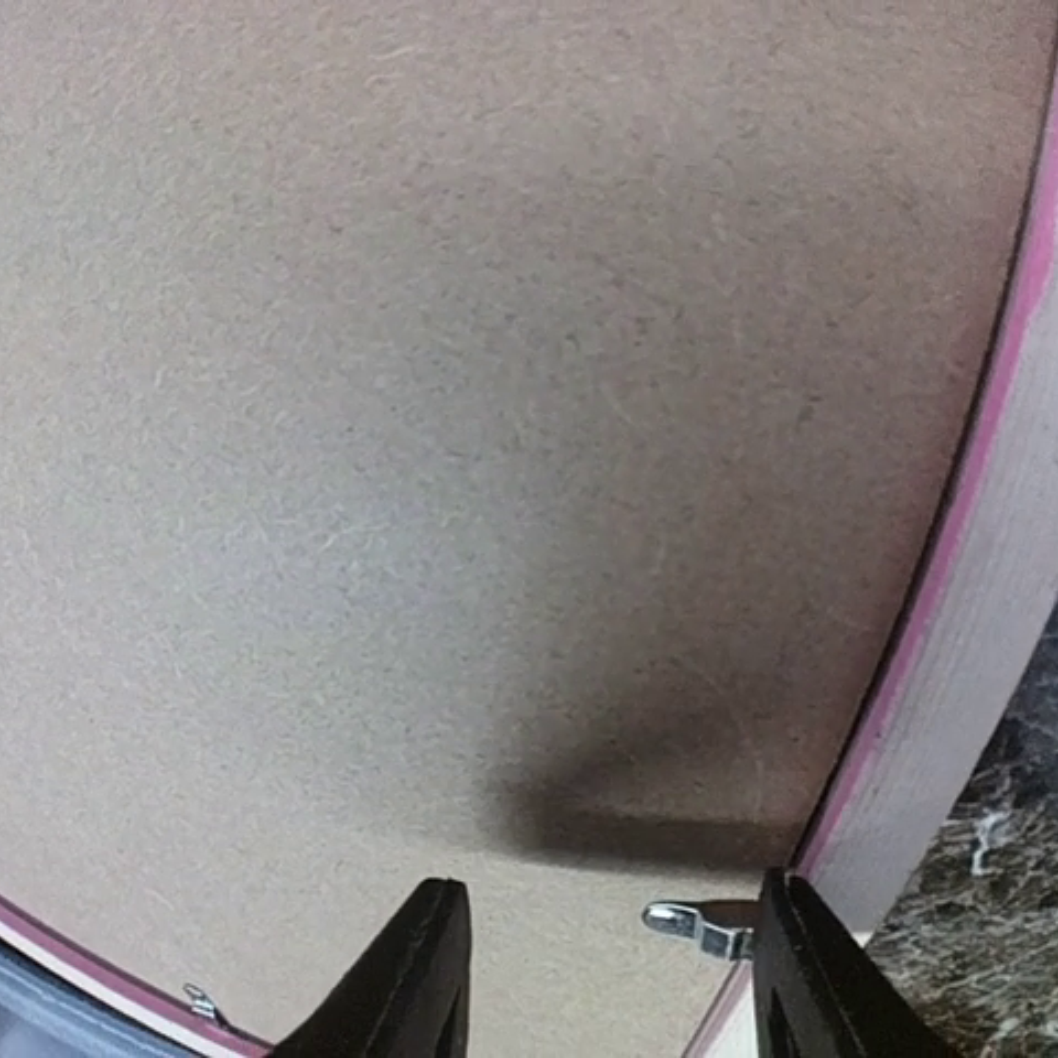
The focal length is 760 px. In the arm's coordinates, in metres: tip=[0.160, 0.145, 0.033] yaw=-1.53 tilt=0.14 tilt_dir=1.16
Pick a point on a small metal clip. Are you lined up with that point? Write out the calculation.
Small metal clip: pixel (715, 924)
Going straight down, the gripper lands at: (624, 851)
Error right in the image ~ 0.015 m
Error up in the image ~ -0.011 m
Image right, in the arm's axes = (cos(yaw), sin(yaw)) = (cos(-1.53), sin(-1.53)) = (0.041, -0.999)
Image up, in the arm's axes = (-sin(yaw), cos(yaw)) = (0.999, 0.041)
Move = error right * image right + error up * image up = 0.015 * (0.041, -0.999) + (-0.011) * (0.999, 0.041) = (-0.010, -0.015) m
New position = tip + move = (0.160, 0.145) + (-0.010, -0.015) = (0.150, 0.130) m
Length of the move = sqrt((-0.010)**2 + (-0.015)**2) = 0.018 m
Lined up (within 0.02 m)? 0.018 < 0.02, so yes
